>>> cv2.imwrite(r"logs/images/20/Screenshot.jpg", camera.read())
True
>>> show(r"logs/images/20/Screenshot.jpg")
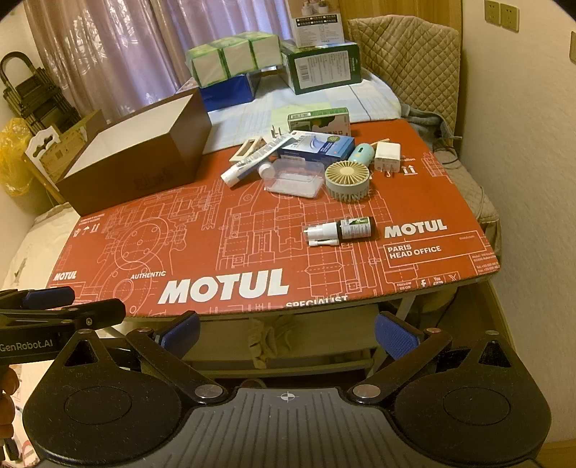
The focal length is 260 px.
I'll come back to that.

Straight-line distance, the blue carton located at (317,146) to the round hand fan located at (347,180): 100 mm.
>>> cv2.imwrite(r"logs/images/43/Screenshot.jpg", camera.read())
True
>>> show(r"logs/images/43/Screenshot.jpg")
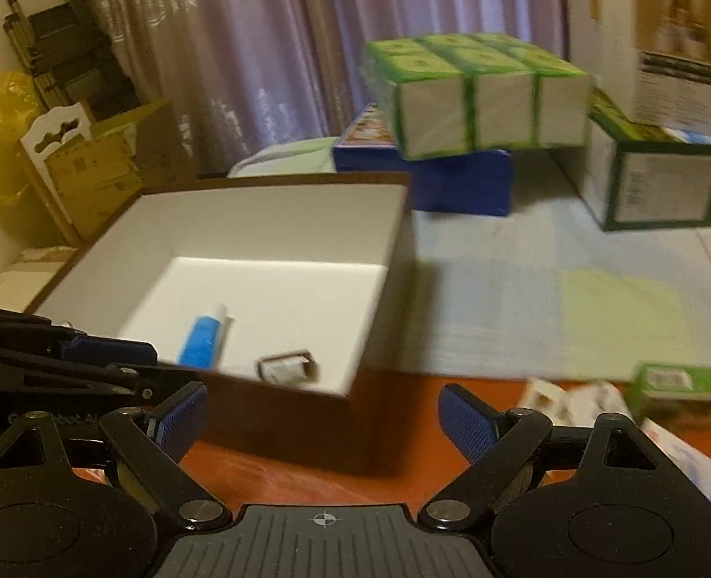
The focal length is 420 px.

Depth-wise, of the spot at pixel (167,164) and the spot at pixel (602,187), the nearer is the spot at pixel (602,187).
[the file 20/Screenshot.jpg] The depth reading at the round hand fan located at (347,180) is 353 mm.
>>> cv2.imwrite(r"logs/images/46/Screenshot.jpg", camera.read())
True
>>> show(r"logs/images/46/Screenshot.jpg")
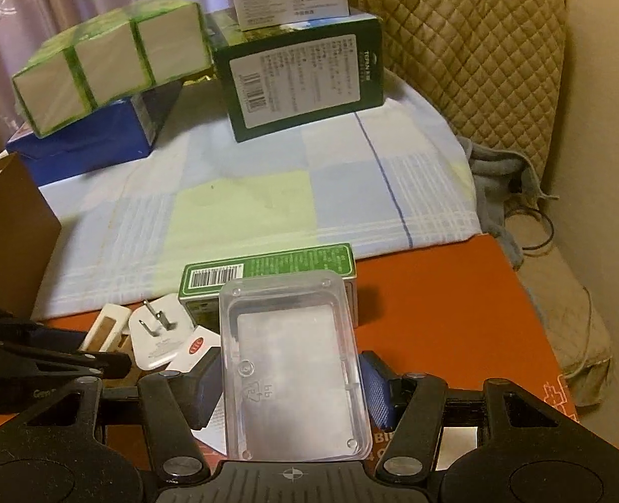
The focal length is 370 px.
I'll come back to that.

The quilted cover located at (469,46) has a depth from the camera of 544 mm.
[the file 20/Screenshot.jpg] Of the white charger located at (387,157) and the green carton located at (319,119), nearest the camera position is the white charger.
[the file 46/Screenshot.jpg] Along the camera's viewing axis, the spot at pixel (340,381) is 125 mm out.
